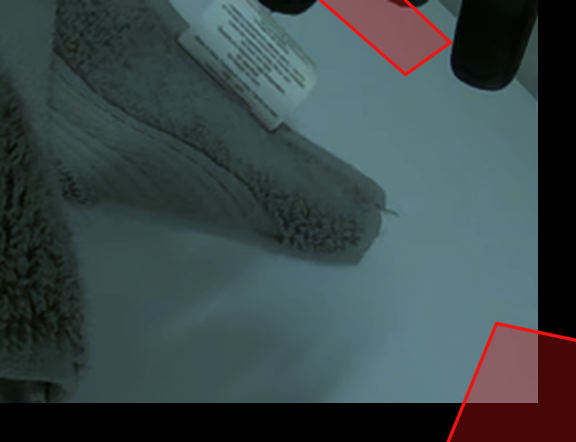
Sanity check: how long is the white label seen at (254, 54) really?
1.9 inches.
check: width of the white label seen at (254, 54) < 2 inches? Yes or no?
Yes
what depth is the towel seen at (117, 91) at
Roughly 9.9 inches from the viewpoint.
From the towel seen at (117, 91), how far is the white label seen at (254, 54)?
2.3 inches or so.
